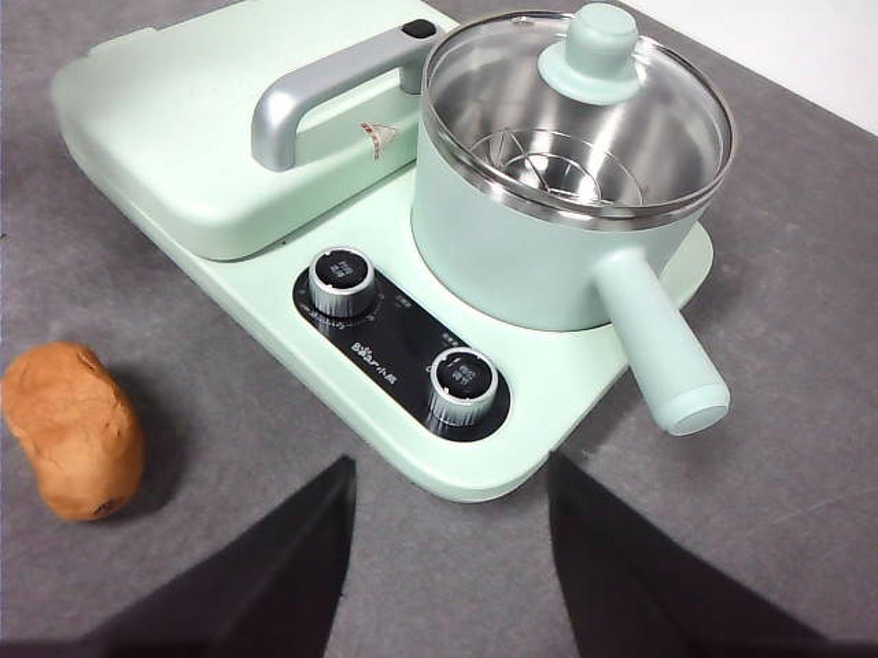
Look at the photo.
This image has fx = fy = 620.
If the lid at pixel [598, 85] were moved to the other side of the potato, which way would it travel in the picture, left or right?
left
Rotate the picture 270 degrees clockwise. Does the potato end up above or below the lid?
below
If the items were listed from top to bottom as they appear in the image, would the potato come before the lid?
no
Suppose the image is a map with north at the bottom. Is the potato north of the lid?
yes
